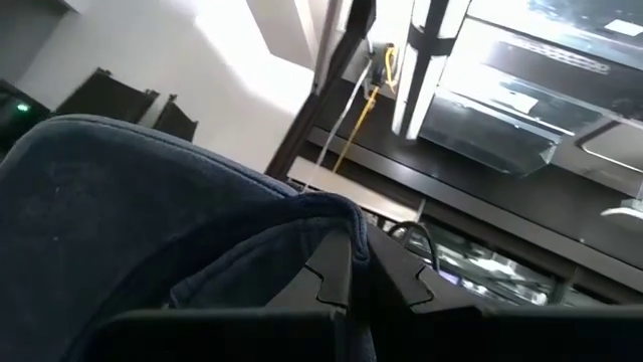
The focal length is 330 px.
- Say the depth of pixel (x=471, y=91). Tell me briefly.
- Its depth is about 2.39 m.
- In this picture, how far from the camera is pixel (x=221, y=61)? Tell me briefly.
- Its depth is about 3.40 m.
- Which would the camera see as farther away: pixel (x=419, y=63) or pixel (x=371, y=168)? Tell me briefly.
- Pixel (x=371, y=168) lies farther out.
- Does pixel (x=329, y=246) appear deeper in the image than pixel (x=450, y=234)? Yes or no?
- No.
